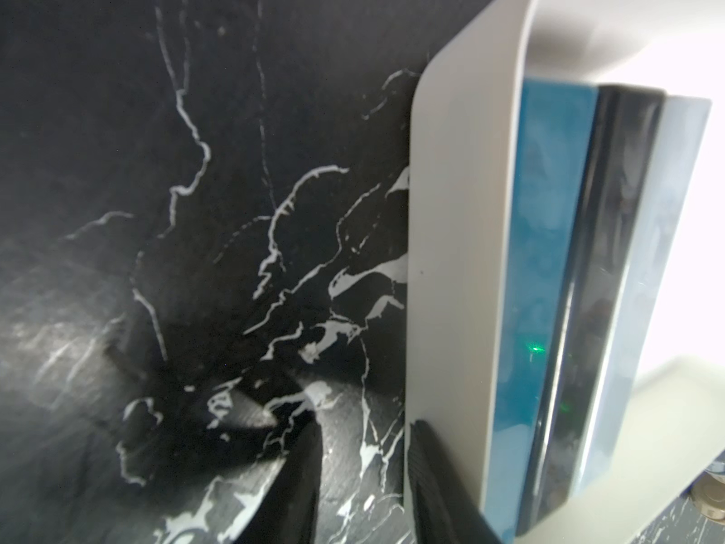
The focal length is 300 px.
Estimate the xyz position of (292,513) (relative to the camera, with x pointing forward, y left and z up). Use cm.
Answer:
(6.2, 1.4, -4.6)

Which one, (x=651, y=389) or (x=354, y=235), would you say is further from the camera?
(x=651, y=389)

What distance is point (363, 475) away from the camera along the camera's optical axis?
11.1cm

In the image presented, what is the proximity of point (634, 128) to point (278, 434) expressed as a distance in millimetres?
123

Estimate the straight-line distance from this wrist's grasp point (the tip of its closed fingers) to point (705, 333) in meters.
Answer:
0.252

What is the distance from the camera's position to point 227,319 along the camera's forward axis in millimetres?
78

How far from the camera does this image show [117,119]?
0.061 meters

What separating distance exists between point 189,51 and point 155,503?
103 millimetres

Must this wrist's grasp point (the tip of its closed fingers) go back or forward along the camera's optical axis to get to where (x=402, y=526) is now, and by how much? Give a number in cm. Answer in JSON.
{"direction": "forward", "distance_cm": 3.1}

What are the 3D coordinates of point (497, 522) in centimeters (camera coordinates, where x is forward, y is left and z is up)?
(9.9, -4.4, -7.6)

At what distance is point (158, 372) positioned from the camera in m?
0.075

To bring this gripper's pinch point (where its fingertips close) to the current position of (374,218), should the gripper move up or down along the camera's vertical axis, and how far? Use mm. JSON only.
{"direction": "up", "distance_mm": 64}

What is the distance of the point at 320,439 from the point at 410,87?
0.322 ft

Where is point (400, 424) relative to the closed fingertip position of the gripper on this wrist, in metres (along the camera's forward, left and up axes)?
(0.017, -0.012, -0.004)

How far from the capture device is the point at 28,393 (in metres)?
0.065

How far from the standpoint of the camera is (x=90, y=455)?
0.238 ft

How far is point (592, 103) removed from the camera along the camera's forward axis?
0.068m

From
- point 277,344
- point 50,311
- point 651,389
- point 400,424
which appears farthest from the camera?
point 651,389

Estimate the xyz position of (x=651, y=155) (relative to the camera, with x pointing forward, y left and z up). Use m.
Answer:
(0.078, -0.077, 0.029)

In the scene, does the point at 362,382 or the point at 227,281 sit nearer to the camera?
the point at 227,281

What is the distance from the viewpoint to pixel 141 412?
0.075 metres

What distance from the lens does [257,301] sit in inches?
3.16

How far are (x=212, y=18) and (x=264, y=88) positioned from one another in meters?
0.015

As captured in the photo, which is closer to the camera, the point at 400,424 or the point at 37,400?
the point at 37,400

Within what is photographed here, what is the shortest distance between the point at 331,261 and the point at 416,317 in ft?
0.104

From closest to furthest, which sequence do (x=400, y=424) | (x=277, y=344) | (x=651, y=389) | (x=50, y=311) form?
1. (x=50, y=311)
2. (x=277, y=344)
3. (x=400, y=424)
4. (x=651, y=389)

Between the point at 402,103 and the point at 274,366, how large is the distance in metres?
0.078
